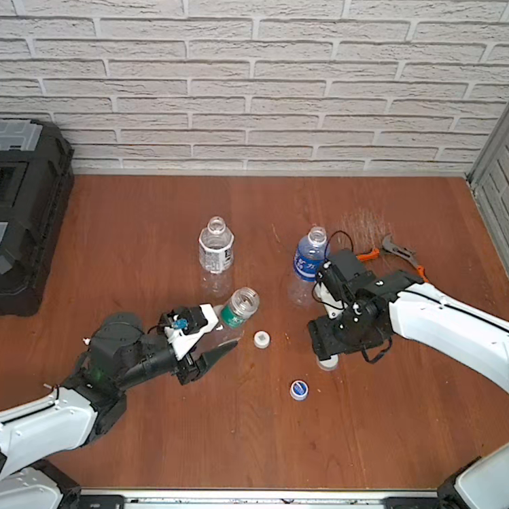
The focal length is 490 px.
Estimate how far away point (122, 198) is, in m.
1.18
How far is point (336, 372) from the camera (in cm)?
91.4
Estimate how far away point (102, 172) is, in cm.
125.5
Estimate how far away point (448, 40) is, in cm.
99.4
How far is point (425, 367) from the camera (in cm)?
92.2
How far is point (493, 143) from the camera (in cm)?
116.4
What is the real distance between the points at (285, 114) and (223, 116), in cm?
14.3
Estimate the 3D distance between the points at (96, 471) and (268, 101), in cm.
81.4
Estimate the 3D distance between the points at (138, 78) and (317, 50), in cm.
38.1
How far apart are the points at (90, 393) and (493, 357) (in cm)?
48.6
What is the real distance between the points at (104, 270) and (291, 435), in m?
0.49
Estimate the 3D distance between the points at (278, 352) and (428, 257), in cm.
40.8
